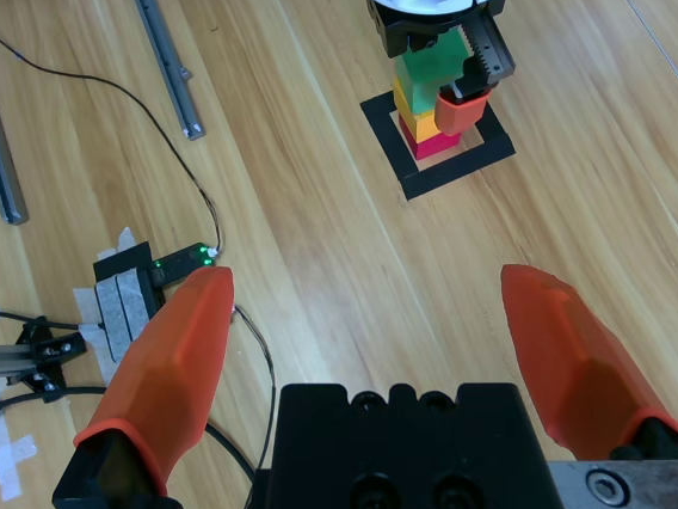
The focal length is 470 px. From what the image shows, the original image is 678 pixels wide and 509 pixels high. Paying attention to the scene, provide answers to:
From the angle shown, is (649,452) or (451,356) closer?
(649,452)

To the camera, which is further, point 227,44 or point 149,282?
point 227,44

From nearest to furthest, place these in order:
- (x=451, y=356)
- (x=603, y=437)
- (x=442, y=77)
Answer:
(x=603, y=437)
(x=442, y=77)
(x=451, y=356)

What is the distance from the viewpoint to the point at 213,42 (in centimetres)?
45.7

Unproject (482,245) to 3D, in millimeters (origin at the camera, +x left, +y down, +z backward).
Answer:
(-120, -8, -389)

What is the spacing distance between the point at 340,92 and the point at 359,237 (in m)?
0.14

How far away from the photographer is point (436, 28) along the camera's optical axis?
230 millimetres

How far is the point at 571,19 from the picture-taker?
0.41 metres

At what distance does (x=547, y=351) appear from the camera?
0.371 ft

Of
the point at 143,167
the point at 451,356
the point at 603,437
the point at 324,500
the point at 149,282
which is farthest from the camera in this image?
the point at 143,167

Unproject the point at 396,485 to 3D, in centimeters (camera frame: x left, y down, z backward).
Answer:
(-0.8, 3.3, -6.6)

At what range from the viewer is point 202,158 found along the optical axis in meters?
0.44

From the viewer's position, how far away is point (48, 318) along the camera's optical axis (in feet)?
1.40

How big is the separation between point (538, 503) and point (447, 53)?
28.7cm

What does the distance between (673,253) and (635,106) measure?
0.424 ft

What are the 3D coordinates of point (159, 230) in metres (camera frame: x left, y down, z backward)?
(0.163, -0.022, -0.429)

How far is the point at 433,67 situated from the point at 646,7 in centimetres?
26.0

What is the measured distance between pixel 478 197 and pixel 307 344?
19.1 centimetres

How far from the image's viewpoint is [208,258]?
40.5 cm

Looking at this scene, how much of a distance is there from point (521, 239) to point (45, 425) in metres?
0.44

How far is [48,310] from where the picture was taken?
42.8 centimetres

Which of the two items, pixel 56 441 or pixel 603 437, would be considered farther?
pixel 56 441

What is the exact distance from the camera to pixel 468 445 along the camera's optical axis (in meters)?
0.07
